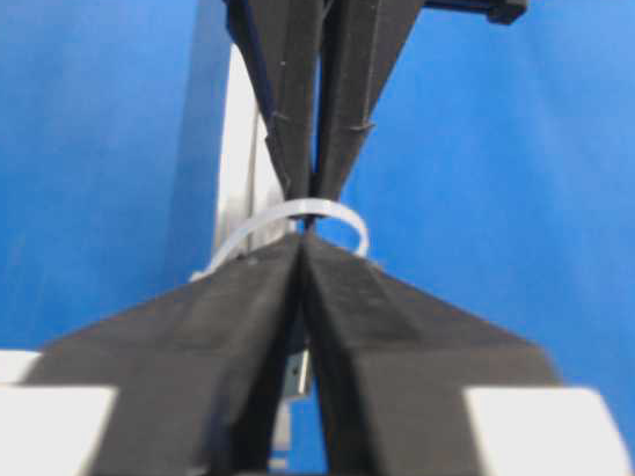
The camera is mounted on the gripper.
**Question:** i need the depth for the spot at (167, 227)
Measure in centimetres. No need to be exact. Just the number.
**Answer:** 30

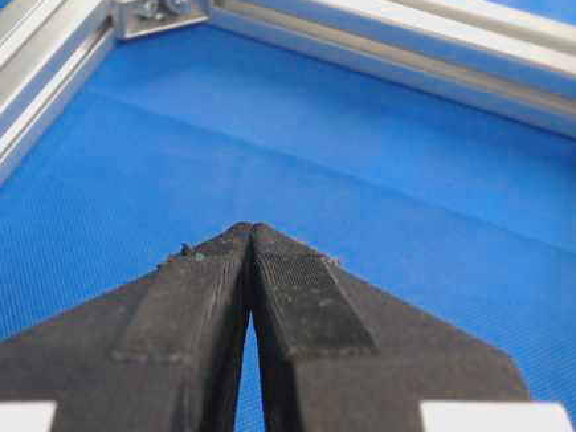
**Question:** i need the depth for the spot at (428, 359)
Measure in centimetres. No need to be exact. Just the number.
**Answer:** 8

